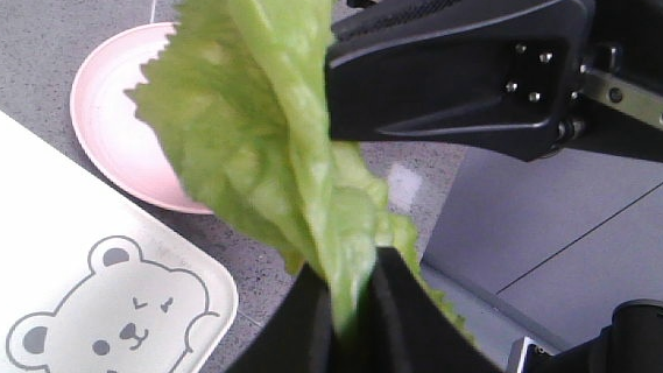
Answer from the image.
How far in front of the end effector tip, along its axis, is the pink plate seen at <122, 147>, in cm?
Projected onto the approach axis, the distance from the fingertips to the pink plate seen at <122, 147> comes to 32.1 centimetres.
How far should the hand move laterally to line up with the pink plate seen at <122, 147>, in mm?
Lining my fingers up with the pink plate seen at <122, 147> takes a sideways move of 170 millimetres left.
